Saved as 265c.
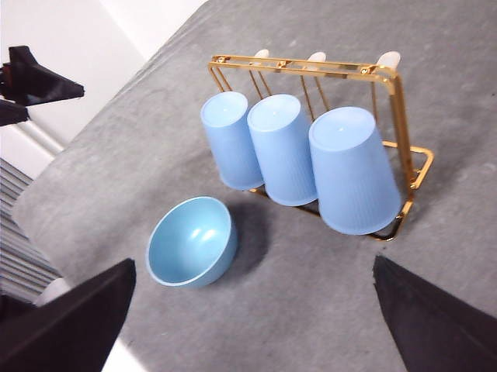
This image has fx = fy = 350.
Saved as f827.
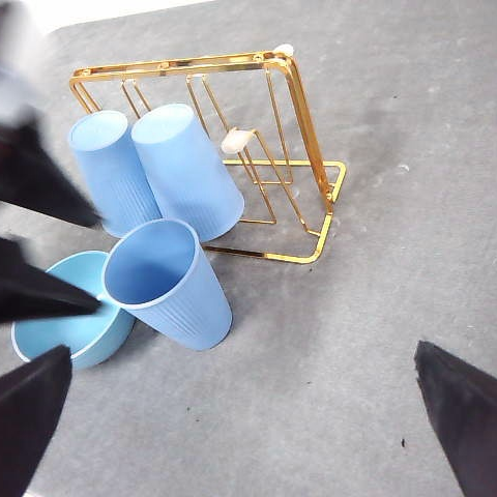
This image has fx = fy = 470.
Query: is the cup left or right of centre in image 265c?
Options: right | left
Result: right
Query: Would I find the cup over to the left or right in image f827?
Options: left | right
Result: left
